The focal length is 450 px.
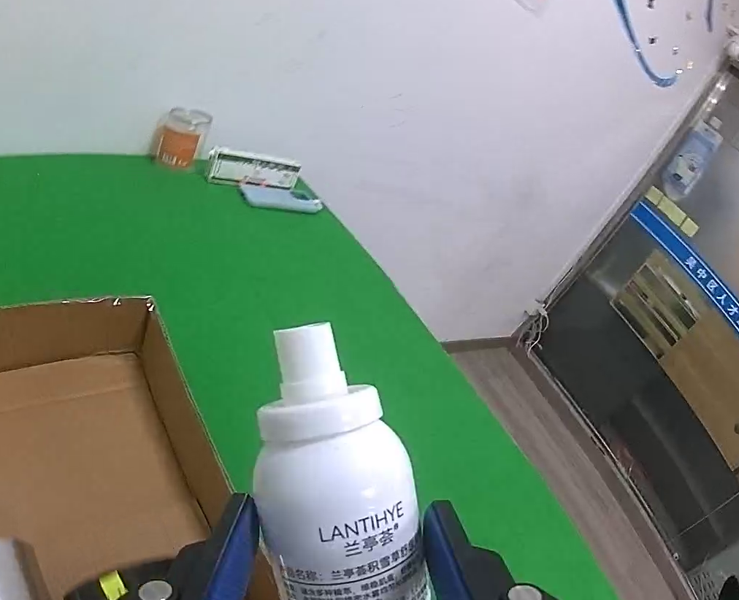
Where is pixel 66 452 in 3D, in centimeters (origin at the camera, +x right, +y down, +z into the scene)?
(-23.9, 11.1, 28.1)

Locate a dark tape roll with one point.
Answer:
(104, 588)

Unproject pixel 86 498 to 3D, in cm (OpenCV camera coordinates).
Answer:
(-21.2, 14.0, 26.3)

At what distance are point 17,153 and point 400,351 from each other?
788 mm

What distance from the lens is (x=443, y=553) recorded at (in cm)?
8.9

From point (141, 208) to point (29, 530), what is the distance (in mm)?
499

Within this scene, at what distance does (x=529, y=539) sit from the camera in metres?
0.458

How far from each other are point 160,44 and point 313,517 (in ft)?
2.822

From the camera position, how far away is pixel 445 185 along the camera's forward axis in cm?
132.9

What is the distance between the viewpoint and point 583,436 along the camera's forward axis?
2183 mm

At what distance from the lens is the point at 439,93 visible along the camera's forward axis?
1.073 meters

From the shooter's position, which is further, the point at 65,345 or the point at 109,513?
the point at 65,345

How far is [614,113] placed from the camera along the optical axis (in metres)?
1.452

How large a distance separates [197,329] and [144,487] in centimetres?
21.6

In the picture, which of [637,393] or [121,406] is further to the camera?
[637,393]

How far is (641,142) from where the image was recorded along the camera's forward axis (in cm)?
167.4

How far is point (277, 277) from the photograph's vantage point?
62.8 centimetres

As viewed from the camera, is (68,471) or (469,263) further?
(469,263)
